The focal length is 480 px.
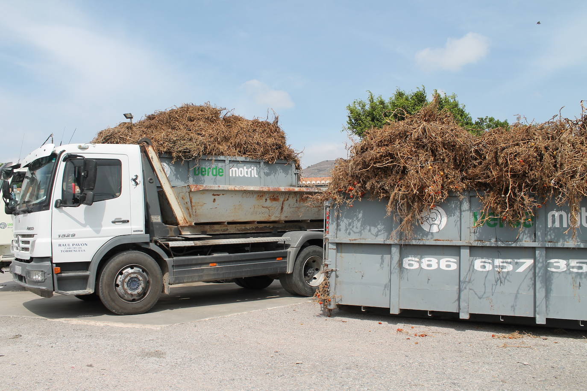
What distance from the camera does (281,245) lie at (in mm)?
9359

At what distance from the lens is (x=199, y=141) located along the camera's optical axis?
8.63 meters

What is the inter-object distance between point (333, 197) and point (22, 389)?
4357 mm

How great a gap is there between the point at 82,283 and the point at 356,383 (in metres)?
4.66

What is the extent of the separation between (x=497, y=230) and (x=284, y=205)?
13.9ft

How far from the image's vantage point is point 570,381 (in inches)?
173

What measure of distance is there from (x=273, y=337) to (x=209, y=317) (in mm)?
1752

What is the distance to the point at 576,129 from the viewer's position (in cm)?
604

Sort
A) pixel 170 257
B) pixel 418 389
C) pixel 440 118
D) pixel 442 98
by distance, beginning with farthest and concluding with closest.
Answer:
pixel 442 98, pixel 170 257, pixel 440 118, pixel 418 389

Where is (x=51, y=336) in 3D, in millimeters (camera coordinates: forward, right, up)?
(6051, -3050, -1782)

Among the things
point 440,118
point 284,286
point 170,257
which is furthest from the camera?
point 284,286

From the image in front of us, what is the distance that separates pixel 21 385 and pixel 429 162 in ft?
16.8

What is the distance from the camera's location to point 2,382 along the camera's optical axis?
4320 mm

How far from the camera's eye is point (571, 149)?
5.77 metres

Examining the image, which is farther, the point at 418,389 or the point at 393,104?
the point at 393,104

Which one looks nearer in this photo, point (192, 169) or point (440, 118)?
point (440, 118)

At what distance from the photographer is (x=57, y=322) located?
6945 millimetres

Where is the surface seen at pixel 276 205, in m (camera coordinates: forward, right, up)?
(9.18, -0.33, -0.19)

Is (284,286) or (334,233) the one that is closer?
(334,233)

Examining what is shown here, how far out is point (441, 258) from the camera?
6379 millimetres

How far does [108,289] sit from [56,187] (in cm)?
168

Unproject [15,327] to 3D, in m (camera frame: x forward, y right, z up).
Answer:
(6.62, -3.83, -1.82)

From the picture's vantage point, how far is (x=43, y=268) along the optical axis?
270 inches
